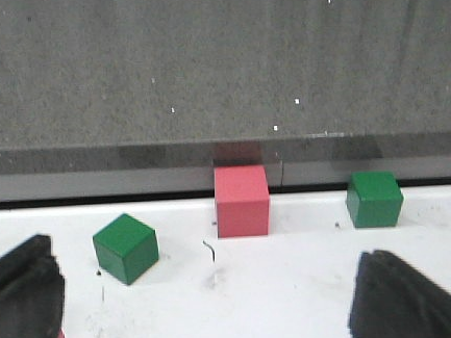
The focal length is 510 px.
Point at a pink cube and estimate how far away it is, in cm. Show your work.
Location: (242, 188)
Opposite edges: (240, 167), (244, 235)
Size in the image = √((244 − 240)² + (235 − 167)²) = 68 px
Physical size ≈ 7.9 cm
Depth = focal length × physical size ÷ size in the image = 510 × 7.9 ÷ 68 = 59.2 cm
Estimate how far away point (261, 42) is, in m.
0.79
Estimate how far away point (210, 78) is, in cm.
69.9
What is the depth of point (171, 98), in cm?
66.2
